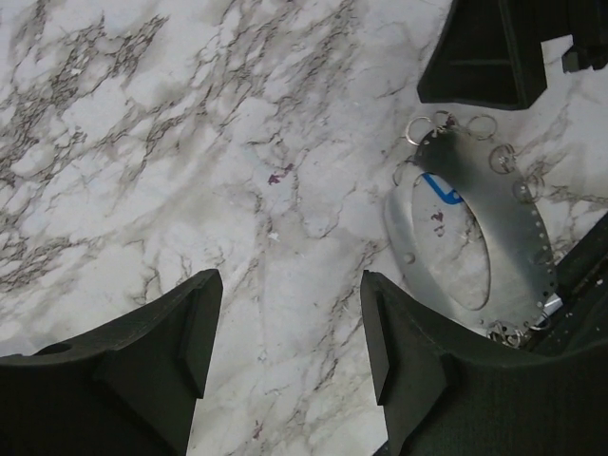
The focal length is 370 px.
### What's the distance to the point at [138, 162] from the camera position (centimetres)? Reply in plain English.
Maybe 30.8 cm.

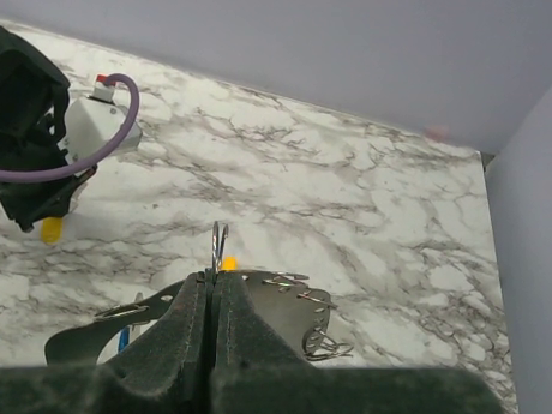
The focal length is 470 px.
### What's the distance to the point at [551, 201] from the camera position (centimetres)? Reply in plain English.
Maybe 63.3 cm.

